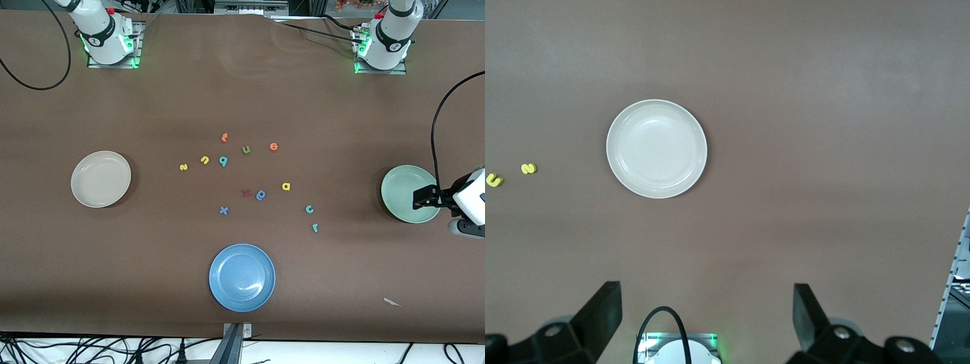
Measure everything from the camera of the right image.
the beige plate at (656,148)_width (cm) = 20.3
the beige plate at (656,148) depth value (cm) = 60.6
